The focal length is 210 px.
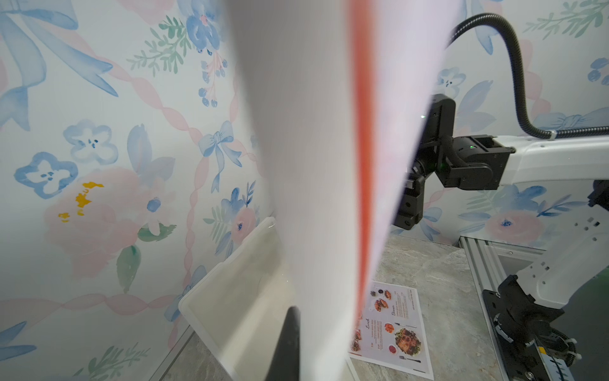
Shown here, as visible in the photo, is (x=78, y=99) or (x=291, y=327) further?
(x=78, y=99)

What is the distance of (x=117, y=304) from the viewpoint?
425 millimetres

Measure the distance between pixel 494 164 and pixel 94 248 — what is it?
65.6 centimetres

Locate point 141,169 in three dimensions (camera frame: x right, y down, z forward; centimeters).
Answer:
(-32.6, -4.8, 43.8)

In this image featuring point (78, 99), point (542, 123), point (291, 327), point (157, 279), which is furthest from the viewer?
point (542, 123)

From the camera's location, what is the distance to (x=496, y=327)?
51.7 centimetres

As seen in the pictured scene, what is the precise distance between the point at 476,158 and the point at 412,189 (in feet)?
0.350

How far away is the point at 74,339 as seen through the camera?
366mm

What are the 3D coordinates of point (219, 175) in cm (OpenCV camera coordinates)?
(-24.4, -5.3, 64.7)

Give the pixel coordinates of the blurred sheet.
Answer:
[313, 164]

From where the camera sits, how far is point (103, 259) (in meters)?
0.394

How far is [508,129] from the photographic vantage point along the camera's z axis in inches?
22.20

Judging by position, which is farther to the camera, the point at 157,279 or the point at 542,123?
the point at 542,123

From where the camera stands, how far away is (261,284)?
442mm

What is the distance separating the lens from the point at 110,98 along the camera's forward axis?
1.223 ft

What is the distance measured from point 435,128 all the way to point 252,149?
610mm

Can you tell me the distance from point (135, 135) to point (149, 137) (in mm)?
28

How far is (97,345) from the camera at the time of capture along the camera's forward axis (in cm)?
39.9
